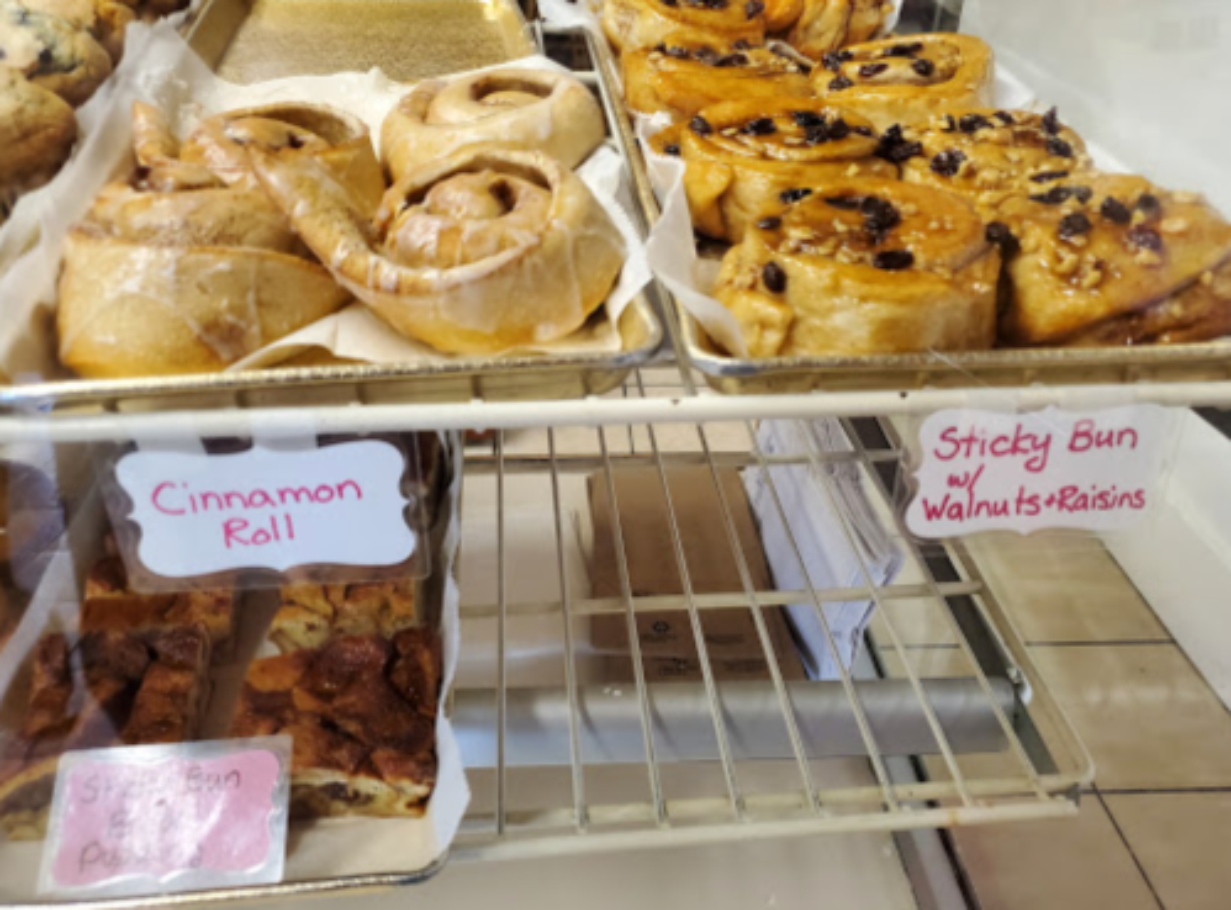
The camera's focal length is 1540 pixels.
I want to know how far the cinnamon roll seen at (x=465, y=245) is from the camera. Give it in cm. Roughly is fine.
54 cm.
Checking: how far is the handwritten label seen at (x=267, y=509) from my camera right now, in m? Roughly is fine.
Roughly 0.52 m.
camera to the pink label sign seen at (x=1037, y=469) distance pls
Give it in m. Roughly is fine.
0.52 m from the camera.
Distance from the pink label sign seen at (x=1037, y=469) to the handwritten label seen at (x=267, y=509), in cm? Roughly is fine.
Estimated: 26 cm.
